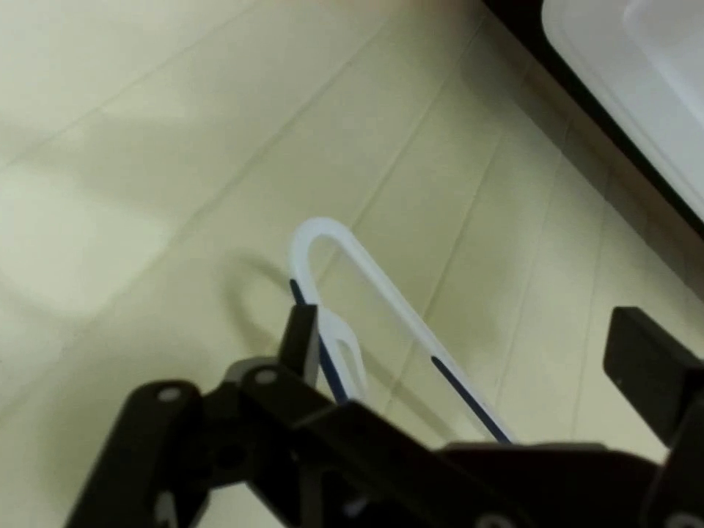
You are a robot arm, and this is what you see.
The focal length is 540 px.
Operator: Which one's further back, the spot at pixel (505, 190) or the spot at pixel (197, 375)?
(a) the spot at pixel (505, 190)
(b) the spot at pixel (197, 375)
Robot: a
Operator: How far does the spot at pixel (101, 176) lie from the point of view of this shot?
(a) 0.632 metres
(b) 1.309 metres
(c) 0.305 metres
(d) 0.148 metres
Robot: c
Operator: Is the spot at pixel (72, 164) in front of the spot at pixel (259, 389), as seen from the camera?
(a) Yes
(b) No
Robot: b
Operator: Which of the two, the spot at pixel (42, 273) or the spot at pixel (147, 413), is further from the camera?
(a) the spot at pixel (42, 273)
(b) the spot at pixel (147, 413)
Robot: a
